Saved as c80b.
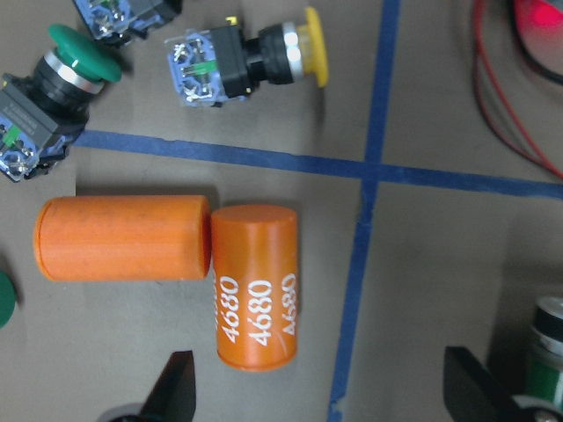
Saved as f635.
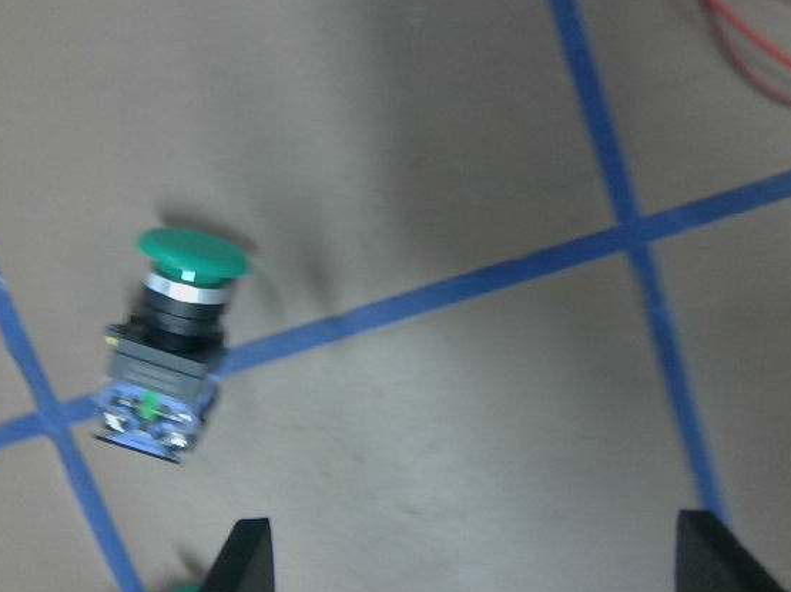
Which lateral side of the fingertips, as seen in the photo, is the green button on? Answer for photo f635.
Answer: Left
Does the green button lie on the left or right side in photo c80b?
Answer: Left
